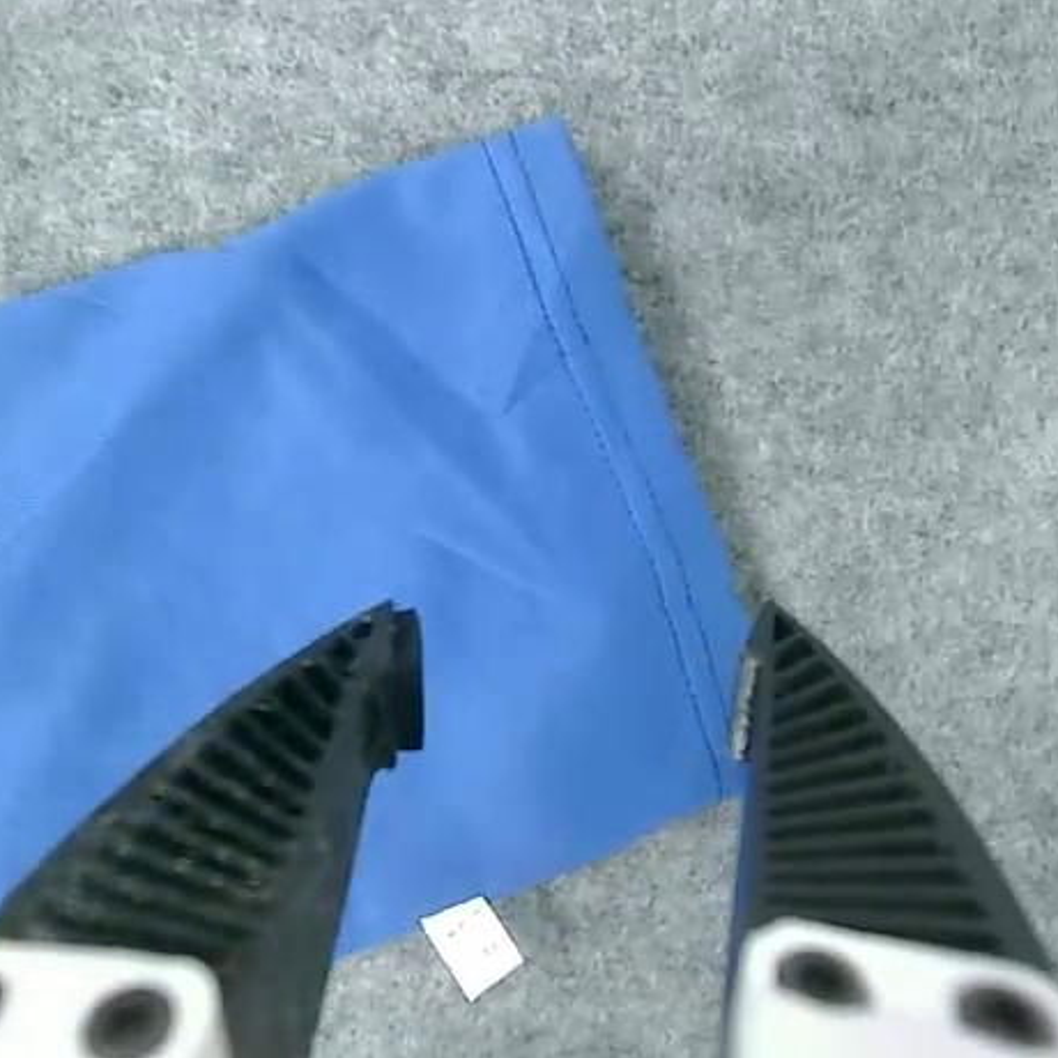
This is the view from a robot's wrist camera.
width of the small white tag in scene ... 1.5 cm.
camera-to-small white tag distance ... 22.0 cm.
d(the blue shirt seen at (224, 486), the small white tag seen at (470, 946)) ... 10.9 cm.
